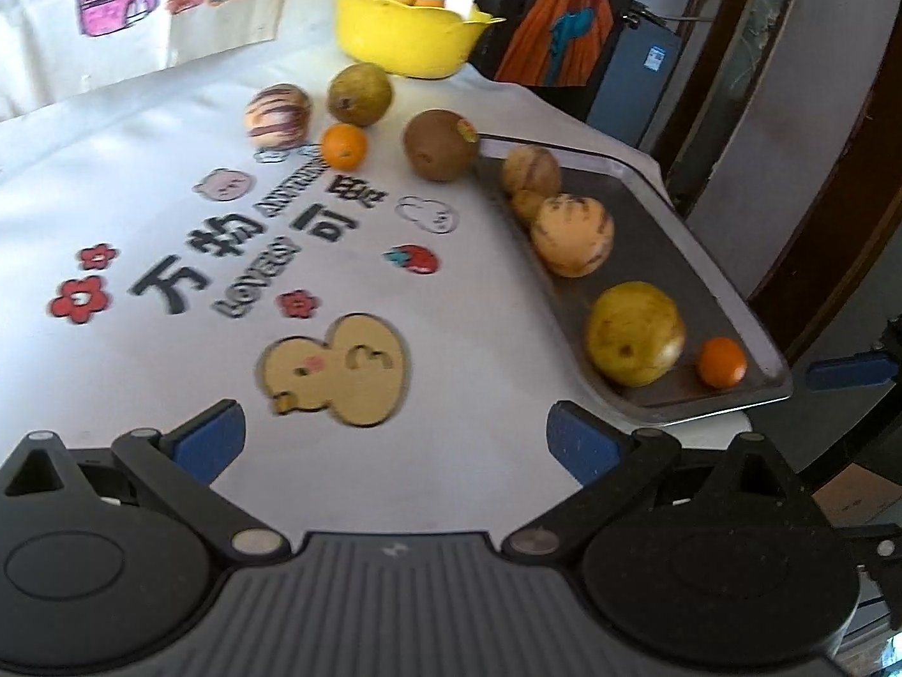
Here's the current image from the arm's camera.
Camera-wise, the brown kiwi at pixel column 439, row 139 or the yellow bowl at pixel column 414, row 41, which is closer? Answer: brown kiwi
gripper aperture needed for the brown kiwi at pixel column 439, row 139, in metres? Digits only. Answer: 0.054
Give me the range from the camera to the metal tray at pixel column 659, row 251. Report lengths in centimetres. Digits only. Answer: 34.8
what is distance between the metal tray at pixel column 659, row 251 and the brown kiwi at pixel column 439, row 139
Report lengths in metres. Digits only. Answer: 0.203
